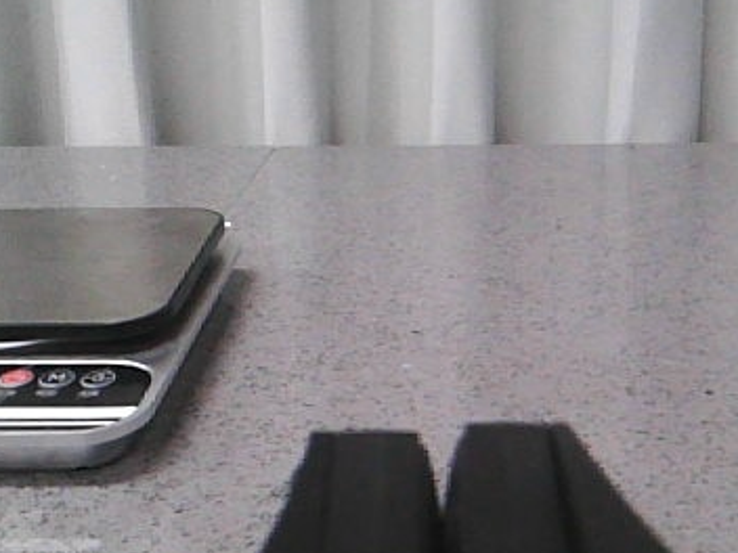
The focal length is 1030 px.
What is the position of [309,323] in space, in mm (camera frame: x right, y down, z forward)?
(-27, 21, 470)

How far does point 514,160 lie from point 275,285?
29.4 centimetres

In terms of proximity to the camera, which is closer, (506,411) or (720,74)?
(506,411)

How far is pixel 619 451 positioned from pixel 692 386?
62 mm

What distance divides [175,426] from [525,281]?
20.4 cm

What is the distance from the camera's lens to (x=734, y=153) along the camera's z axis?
0.749 m

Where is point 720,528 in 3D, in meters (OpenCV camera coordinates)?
(0.107, 0.077, 0.314)

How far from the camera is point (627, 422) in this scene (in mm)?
377

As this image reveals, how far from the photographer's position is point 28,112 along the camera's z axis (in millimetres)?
849

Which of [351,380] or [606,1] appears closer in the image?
[351,380]

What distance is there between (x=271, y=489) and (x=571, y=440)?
0.245m

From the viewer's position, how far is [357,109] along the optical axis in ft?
2.662

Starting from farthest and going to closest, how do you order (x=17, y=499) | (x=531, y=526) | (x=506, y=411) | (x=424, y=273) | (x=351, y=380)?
(x=424, y=273) > (x=351, y=380) > (x=506, y=411) > (x=17, y=499) > (x=531, y=526)

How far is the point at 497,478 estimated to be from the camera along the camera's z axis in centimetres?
10.3

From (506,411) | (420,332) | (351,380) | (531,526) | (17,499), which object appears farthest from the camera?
(420,332)

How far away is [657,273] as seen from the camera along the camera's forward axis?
0.519m

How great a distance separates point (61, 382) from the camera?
37.1 centimetres

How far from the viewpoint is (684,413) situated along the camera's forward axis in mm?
382

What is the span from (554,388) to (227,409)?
12.6 centimetres

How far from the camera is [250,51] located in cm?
80.4

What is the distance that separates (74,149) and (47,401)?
485mm

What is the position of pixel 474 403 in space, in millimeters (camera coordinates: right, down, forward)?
(40, 48, 394)

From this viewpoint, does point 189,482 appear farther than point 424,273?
No
